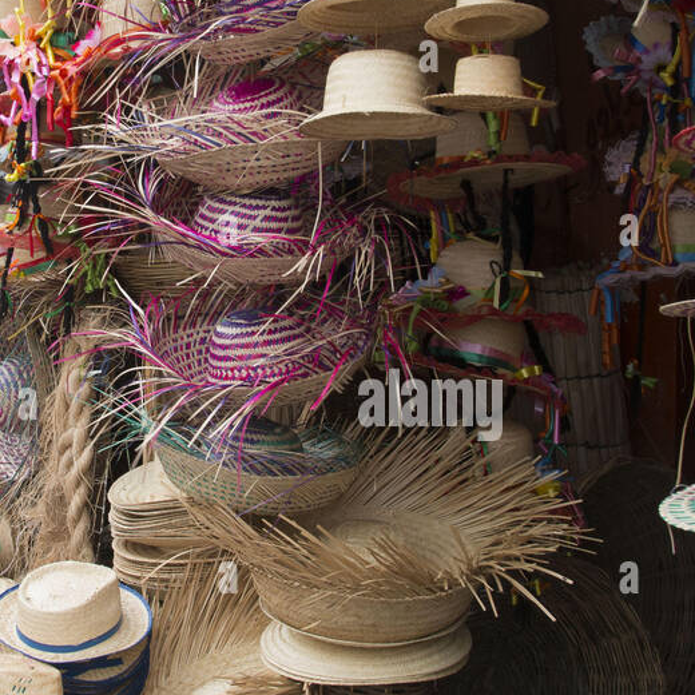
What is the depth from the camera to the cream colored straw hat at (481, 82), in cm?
256.1
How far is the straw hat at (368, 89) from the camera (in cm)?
254.5
